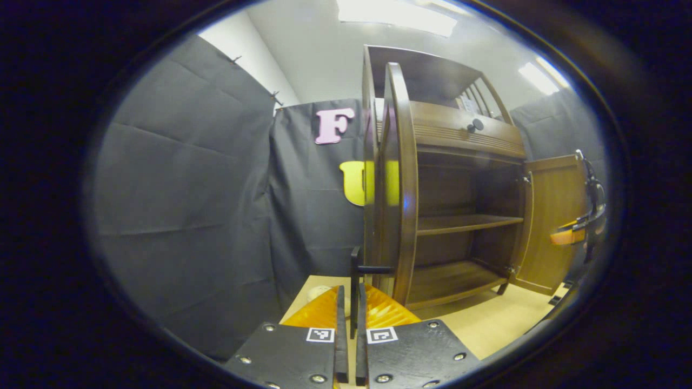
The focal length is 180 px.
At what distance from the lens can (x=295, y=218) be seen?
36.1 centimetres

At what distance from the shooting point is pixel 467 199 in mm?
229

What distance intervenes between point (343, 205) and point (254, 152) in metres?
0.238

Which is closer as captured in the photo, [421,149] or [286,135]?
[421,149]

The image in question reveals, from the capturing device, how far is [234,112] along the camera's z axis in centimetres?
25.4

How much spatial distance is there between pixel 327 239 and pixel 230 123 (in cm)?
33.9

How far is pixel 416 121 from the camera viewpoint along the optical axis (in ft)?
0.441

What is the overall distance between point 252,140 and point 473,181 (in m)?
0.445

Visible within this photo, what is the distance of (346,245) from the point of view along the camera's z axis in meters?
0.356

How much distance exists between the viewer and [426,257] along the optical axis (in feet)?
0.756

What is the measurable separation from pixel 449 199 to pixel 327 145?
0.282 metres

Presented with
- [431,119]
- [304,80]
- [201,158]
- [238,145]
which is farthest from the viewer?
[304,80]

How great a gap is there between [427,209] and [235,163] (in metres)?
0.349

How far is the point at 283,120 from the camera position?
1.273 feet

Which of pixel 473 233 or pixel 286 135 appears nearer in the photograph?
pixel 473 233

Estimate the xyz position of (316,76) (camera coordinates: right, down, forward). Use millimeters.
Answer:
(-143, -687, 657)

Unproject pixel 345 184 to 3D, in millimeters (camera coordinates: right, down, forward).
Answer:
(0, -31, 364)

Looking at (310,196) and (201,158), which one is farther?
(310,196)

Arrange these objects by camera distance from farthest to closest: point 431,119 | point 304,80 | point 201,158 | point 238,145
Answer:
point 304,80 > point 238,145 > point 201,158 > point 431,119

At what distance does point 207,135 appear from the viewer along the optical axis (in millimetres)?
201

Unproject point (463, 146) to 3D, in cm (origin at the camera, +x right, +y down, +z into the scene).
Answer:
(11.6, -5.6, 13.3)

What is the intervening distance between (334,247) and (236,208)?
22.2 cm

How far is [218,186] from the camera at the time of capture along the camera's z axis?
0.789 feet
